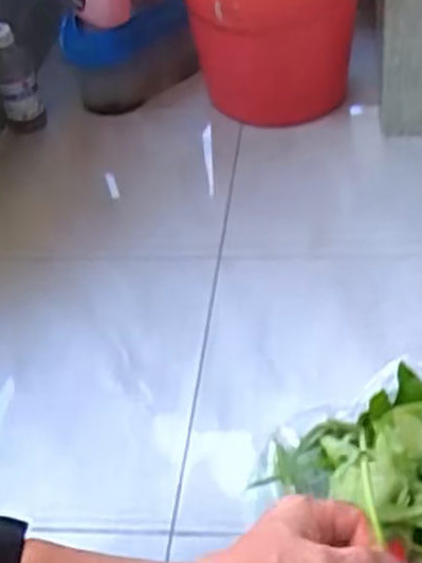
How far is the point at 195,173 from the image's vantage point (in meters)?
1.328

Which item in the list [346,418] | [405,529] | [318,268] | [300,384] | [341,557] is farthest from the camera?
[318,268]

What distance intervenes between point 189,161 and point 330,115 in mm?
265

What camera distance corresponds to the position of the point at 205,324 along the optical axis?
96.4 centimetres

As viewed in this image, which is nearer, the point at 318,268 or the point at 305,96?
the point at 318,268

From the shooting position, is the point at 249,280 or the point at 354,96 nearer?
the point at 249,280

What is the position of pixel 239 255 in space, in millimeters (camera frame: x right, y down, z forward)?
(41, -37, 1033)

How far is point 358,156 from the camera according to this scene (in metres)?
1.158

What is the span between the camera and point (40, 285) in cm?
106.0

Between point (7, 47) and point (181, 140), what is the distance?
33.1 centimetres

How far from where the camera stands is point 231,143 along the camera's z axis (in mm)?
1308

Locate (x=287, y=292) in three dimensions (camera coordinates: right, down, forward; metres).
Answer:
(0.100, 0.014, 0.970)

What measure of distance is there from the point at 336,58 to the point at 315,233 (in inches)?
13.16

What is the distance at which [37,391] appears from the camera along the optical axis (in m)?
0.908

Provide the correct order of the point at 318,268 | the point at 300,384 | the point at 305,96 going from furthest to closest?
the point at 305,96 → the point at 318,268 → the point at 300,384

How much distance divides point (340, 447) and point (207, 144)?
75.2 cm

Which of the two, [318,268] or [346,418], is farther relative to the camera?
[318,268]

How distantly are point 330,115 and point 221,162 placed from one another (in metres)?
0.211

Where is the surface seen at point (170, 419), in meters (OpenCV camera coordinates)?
(-0.045, 0.158, 0.882)

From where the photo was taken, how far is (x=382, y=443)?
660 millimetres

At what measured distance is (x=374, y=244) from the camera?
3.346ft

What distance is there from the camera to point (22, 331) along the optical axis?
0.970 meters

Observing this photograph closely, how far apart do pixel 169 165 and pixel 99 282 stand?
0.372 meters
